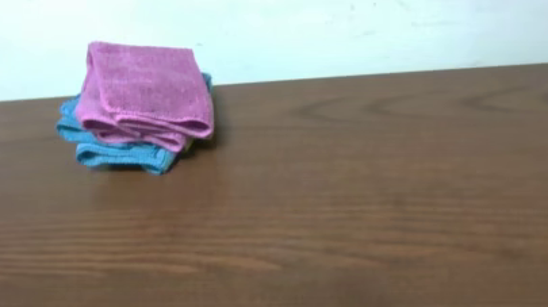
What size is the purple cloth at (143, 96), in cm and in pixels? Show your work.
Actual span ≈ 12.2 cm
Endpoints: (81, 92), (211, 102)
Span in the image = √((211 - 81)² + (102 - 92)²) = 130 px
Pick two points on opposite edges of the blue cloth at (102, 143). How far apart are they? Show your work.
Actual span ≈ 10.3 cm
Endpoints: (61, 118), (154, 174)
Span in the image = √((154 - 61)² + (174 - 118)²) = 109 px
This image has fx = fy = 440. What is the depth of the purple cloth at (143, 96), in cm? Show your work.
Depth = focal length · actual span / span in the image = 440 · 12.2 / 130 = 41.3 cm
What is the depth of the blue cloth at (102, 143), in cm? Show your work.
Depth = focal length · actual span / span in the image = 440 · 10.3 / 109 = 41.6 cm
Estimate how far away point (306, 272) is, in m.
0.33
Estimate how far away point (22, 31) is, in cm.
61.9
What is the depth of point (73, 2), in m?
0.59
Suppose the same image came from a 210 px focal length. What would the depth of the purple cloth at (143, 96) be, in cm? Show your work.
Depth = focal length · actual span / span in the image = 210 · 12.2 / 130 = 19.7 cm
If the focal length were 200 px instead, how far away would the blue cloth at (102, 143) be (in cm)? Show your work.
Depth = focal length · actual span / span in the image = 200 · 10.3 / 109 = 18.9 cm
